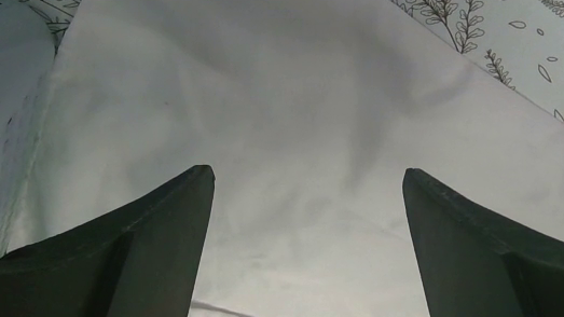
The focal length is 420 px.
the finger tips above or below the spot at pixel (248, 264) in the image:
above
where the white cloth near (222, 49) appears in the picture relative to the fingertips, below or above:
above
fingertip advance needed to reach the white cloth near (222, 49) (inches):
2.1
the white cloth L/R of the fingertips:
left
